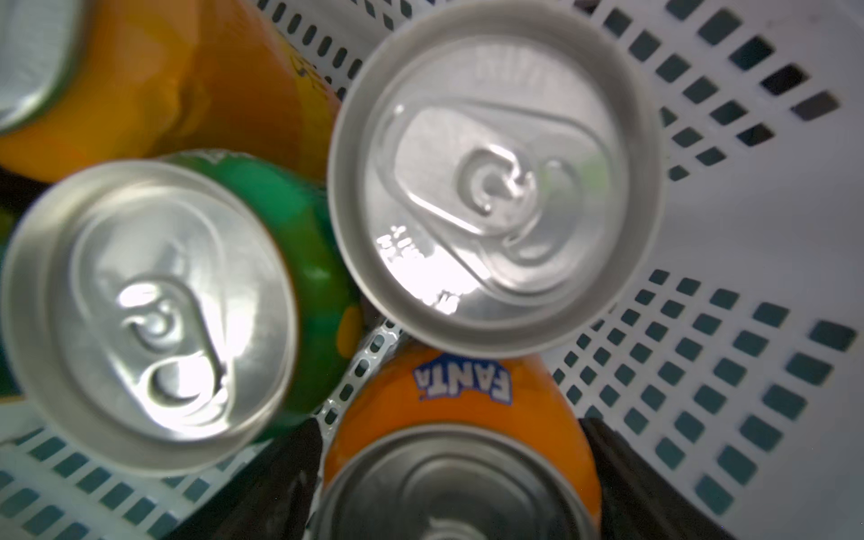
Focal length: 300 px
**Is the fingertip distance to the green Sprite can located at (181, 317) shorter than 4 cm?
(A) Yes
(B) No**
B

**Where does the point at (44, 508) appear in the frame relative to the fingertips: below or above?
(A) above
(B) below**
B

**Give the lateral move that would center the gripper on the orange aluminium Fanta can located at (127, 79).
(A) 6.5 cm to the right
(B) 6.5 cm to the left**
B

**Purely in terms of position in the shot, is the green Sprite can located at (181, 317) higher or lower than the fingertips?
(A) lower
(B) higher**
B

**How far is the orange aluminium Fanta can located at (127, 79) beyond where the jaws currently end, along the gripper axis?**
0.8 cm

